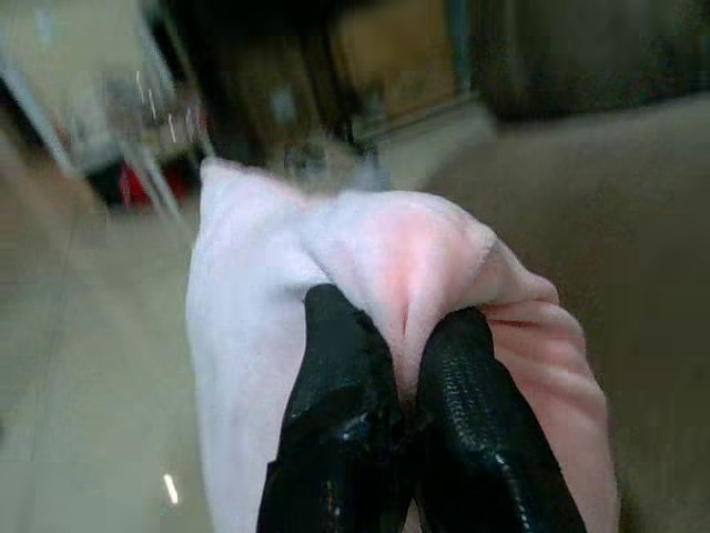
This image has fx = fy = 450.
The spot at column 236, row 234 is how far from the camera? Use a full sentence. The distance from the camera to the spot at column 236, row 234 is 7.3 in.
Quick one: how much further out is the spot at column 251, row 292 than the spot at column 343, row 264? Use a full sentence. Measured from the camera, the spot at column 251, row 292 sits behind the spot at column 343, row 264 by 1.9 in.
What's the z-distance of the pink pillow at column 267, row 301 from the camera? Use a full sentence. The depth at the pink pillow at column 267, row 301 is 4.7 in.
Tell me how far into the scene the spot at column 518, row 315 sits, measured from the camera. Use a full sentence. The z-distance from the camera to the spot at column 518, row 315 is 4.1 in.
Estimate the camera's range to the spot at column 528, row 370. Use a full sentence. The depth at the spot at column 528, row 370 is 4.1 in.
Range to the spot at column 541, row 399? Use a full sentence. The depth at the spot at column 541, row 399 is 4.0 in.
